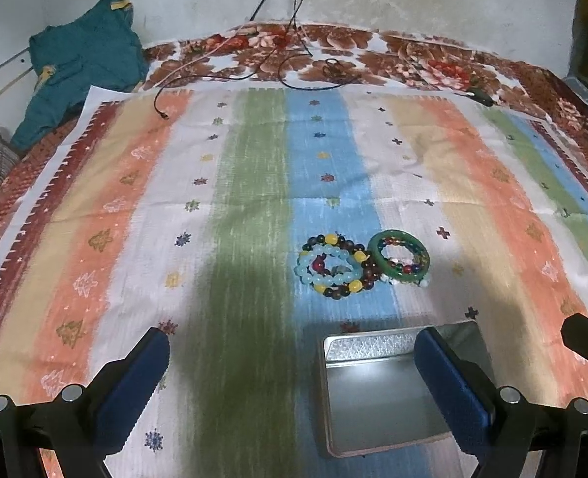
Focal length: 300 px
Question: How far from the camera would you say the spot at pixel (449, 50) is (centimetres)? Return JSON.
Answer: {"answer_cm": 79.3}

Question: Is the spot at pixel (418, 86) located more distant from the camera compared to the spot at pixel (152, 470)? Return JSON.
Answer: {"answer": true}

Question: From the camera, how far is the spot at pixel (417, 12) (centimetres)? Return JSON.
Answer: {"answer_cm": 74.8}

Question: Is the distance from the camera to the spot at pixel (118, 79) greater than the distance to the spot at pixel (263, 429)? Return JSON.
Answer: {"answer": true}

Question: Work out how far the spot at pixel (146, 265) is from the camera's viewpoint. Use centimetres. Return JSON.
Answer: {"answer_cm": 33.2}

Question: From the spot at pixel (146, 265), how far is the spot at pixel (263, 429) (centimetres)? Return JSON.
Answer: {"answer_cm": 22.8}

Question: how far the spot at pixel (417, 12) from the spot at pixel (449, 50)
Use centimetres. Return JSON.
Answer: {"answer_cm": 17.3}

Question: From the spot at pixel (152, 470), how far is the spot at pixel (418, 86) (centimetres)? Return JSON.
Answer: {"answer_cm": 92.1}

